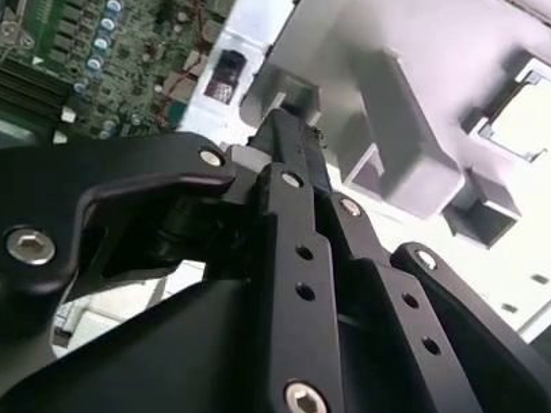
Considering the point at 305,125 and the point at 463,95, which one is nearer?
the point at 305,125

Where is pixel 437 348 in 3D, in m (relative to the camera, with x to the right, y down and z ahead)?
(0.025, 0.022, 0.087)

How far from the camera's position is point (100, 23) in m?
0.322

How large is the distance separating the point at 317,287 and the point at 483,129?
1.043 feet

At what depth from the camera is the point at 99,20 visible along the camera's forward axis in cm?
32.1

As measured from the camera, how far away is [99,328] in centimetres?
26.2

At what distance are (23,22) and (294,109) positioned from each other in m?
0.181

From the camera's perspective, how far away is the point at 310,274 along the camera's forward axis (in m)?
0.089

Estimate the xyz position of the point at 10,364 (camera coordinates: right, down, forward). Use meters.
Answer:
(-0.033, 0.020, 0.067)

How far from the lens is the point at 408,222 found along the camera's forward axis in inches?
17.22

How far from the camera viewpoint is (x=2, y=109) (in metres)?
0.354

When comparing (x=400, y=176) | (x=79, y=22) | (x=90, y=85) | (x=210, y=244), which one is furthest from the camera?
(x=90, y=85)

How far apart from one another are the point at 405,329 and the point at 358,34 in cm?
28.8

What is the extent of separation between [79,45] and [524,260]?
0.388 m

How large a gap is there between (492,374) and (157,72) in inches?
11.56

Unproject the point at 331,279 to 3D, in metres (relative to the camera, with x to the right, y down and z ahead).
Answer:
(0.009, 0.012, 0.091)

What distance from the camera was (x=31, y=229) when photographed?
72mm

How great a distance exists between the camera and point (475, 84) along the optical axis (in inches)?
14.21

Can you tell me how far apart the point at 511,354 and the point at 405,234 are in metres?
0.351

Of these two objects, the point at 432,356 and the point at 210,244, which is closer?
the point at 432,356

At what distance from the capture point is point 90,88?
34.8cm

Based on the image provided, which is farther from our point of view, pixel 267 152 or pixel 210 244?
pixel 267 152

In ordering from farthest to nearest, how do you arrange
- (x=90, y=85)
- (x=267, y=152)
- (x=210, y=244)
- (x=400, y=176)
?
(x=90, y=85) → (x=400, y=176) → (x=267, y=152) → (x=210, y=244)
